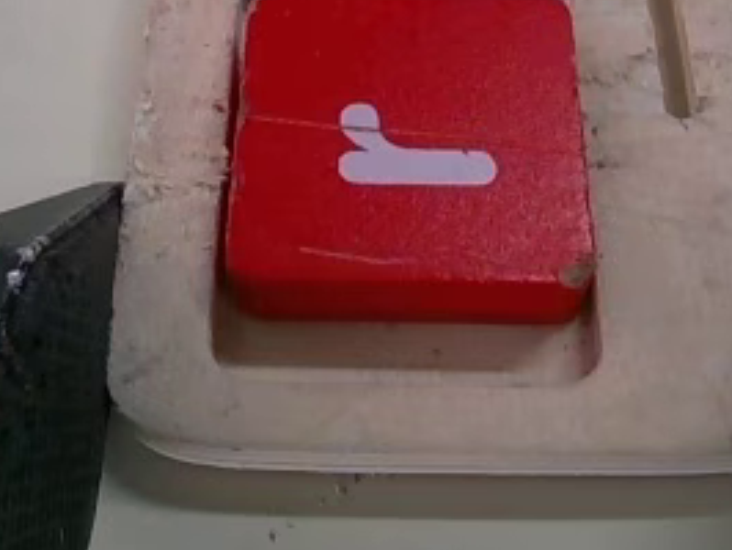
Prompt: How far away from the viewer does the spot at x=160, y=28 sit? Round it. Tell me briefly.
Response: Roughly 10 centimetres from the viewpoint.

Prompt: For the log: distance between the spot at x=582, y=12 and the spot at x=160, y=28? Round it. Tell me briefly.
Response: Best guess: 4 centimetres.

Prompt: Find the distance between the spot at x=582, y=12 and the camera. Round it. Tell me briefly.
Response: Depth: 10 centimetres.

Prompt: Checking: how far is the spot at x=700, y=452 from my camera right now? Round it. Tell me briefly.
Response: It's about 8 centimetres away.

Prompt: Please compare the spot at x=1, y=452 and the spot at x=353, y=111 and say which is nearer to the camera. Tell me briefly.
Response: The spot at x=1, y=452 is nearer the lens.

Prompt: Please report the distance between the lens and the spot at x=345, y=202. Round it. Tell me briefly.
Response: 9 centimetres or so.

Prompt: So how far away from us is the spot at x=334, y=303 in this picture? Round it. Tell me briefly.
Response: I'd estimate 9 centimetres.

